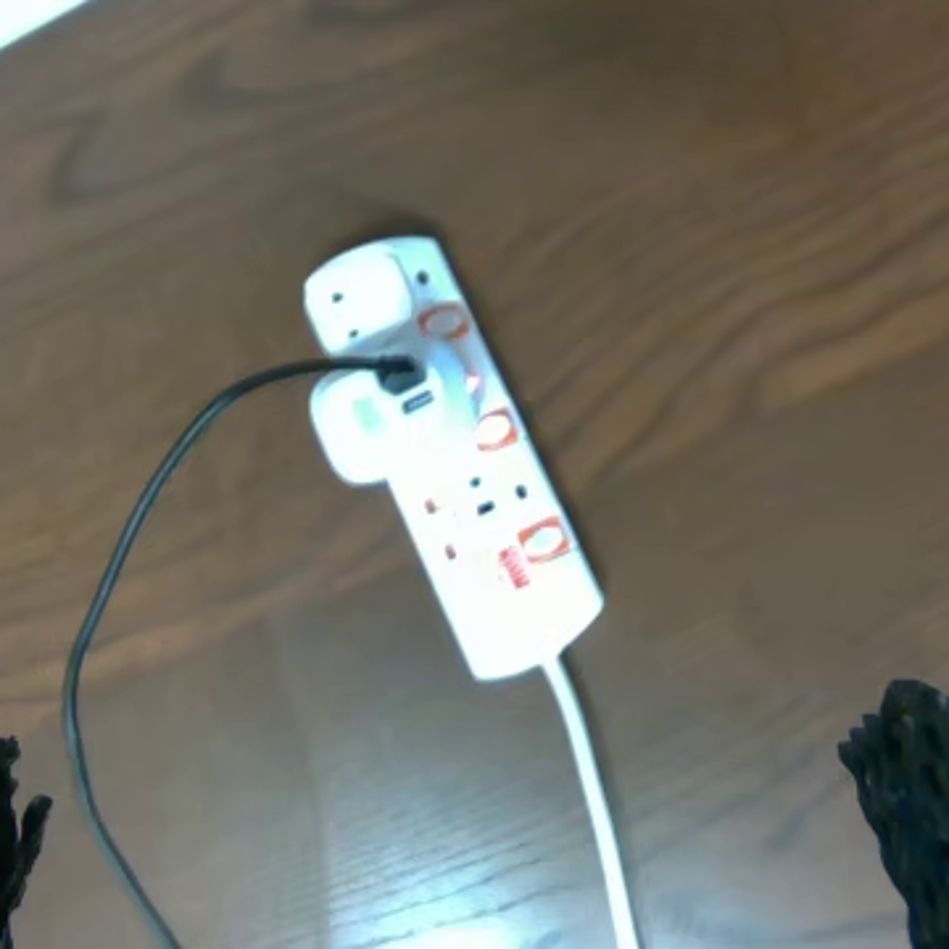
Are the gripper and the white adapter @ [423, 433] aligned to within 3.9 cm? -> no
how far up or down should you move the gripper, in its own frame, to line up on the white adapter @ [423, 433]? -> The up/down move of the end effector in its own frame that lines it up with the white adapter @ [423, 433] is 2.6 in down.
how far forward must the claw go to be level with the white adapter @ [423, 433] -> The approach-axis offset between the TCP and the white adapter @ [423, 433] is 10.4 in.
